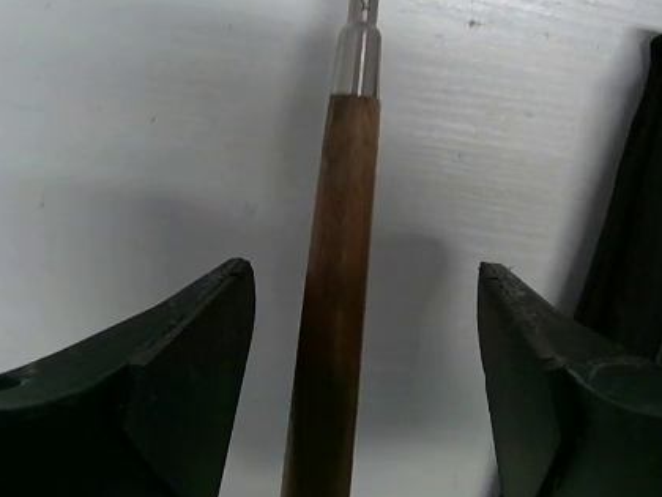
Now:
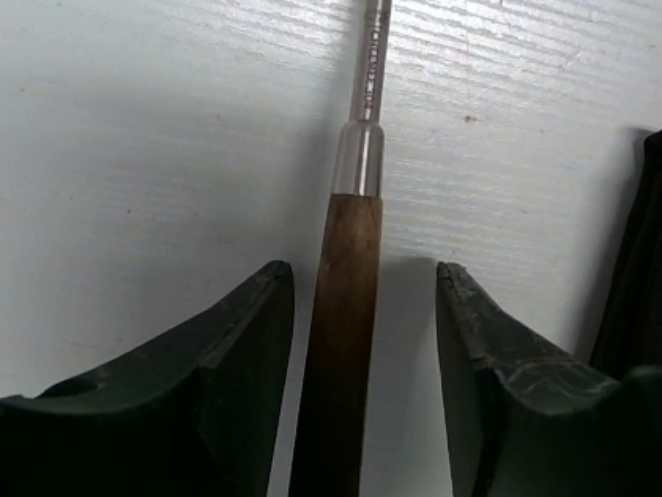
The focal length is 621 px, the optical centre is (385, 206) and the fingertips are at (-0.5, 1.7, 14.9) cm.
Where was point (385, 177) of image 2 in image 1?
[385, 80]
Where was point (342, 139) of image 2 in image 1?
[340, 41]
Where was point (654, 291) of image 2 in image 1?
[652, 190]
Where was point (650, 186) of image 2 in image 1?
[652, 88]
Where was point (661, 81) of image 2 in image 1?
out of view
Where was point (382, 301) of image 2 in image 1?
[380, 195]
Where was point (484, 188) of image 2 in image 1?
[488, 92]
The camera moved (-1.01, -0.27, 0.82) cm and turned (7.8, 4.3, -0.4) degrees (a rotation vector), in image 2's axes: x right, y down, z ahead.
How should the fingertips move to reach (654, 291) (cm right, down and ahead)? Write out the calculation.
In image 1: (652, 190)
Lens distortion: small
With the camera's turn undone = (652, 190) rotated by (-7.8, -4.3, 0.4) degrees = (600, 276)
Shift in x = 600 - 654 = -54 px
Pixels from centre = 600 - 385 = 215 px
Depth = (focal length * move right - pixels from centre * move ahead) / shift = (621 * (-1.01) - 215 * 0.82) / (-54) = (-627.21 - 176.3) / (-54) = -803.51 / (-54) = 14.9 cm
Right of the camera = (x - centre x) * depth / focal length = (654 - 385) * 14.9 / 621 = 6.5 cm
Down from the camera = (y - centre y) * depth / focal length = (291 - 206) * 14.9 / 621 = 2.0 cm
Offset = (right, down, depth) - fingertips = (6.5, 2.0, 14.9) - (-0.5, 1.7, 14.9) = (7.0, 0.3, 0.0) cm
Between the fingers? no
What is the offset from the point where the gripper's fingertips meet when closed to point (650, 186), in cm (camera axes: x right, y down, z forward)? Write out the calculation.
In image 1: (652, 88)
Lens distortion: small
With the camera's turn undone = (652, 88) rotated by (-7.8, -4.3, 0.4) degrees = (595, 178)
Shift in x = 595 - 650 = -55 px
Pixels from centre = 595 - 385 = 210 px
Depth = (focal length * move right - pixels from centre * move ahead) / shift = (621 * (-1.01) - 210 * 0.82) / (-55) = (-627.21 - 172.2) / (-55) = -799.41 / (-55) = 14.5 cm
Right of the camera = (x - centre x) * depth / focal length = (650 - 385) * 14.5 / 621 = 6.2 cm
Down from the camera = (y - centre y) * depth / focal length = (186 - 206) * 14.5 / 621 = -0.5 cm
Offset = (right, down, depth) - fingertips = (6.2, -0.5, 14.5) - (-0.5, 1.7, 14.9) = (6.7, -2.2, -0.4) cm
Between the fingers? no
